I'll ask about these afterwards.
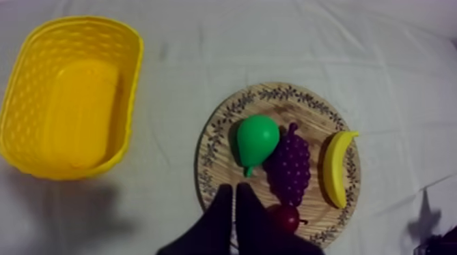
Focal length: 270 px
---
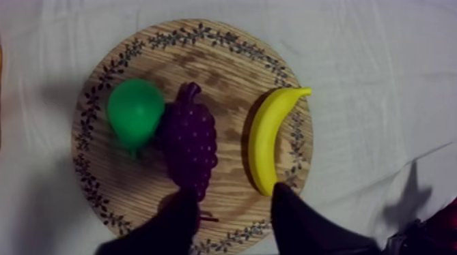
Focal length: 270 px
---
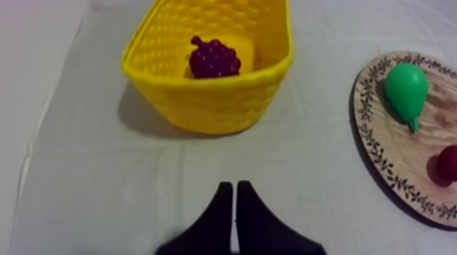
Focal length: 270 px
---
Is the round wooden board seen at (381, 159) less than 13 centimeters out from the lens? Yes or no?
no
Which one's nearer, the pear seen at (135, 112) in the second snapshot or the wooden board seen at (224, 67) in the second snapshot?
the pear
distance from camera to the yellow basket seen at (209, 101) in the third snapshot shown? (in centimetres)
27.0 centimeters
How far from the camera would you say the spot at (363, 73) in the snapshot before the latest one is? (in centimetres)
40.1 centimeters
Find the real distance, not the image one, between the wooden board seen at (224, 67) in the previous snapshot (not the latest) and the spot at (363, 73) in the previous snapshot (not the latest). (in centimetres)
24.3 centimeters
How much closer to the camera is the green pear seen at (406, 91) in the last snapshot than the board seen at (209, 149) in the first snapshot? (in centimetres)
12.2 centimeters
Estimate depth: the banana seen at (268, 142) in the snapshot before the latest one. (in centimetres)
32.1 centimeters
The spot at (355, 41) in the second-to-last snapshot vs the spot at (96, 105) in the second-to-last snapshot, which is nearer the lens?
the spot at (96, 105) in the second-to-last snapshot
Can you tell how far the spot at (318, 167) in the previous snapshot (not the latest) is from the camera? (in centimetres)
38.4 centimeters
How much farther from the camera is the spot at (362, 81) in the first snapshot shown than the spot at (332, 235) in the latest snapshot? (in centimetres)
31.6 centimeters
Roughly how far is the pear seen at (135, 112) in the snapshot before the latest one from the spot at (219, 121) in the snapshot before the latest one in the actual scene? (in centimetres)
11.9 centimeters
